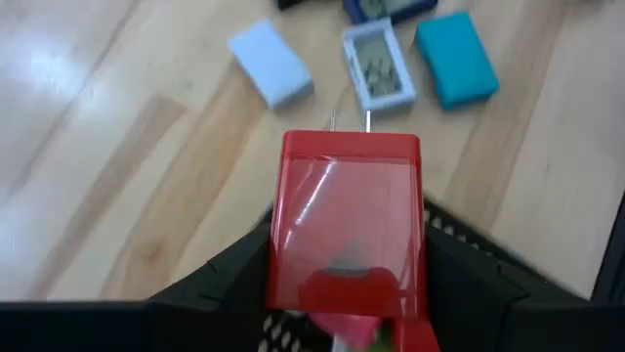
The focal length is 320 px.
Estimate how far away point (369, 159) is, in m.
0.095
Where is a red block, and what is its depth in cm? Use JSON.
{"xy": [349, 225], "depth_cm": 8.9}
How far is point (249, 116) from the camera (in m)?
0.227
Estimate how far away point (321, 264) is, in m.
0.086
